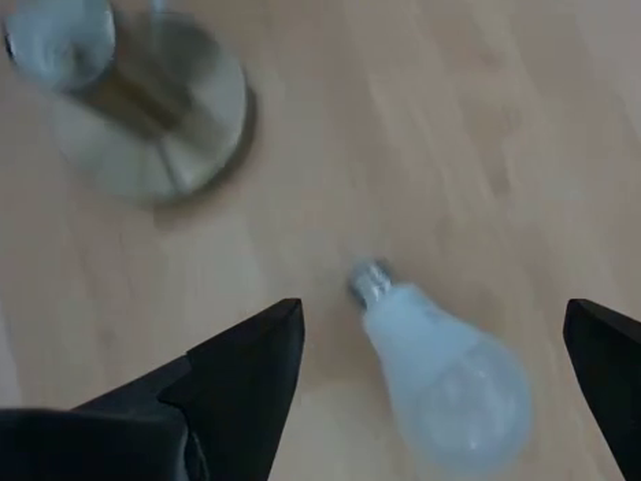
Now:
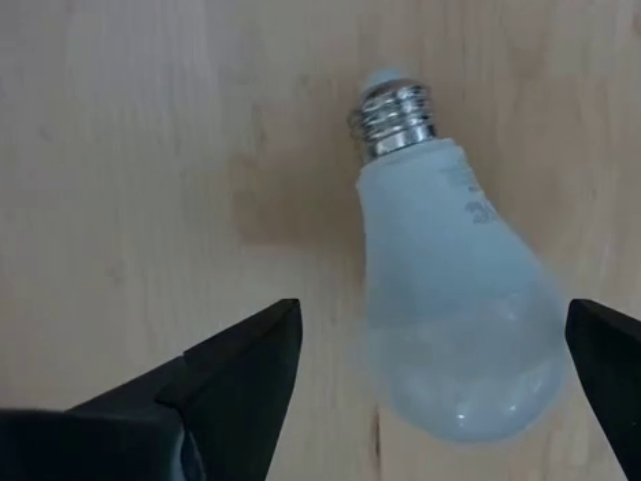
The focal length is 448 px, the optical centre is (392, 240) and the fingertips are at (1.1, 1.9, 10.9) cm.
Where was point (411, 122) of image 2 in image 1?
[381, 280]
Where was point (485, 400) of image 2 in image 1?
[481, 429]
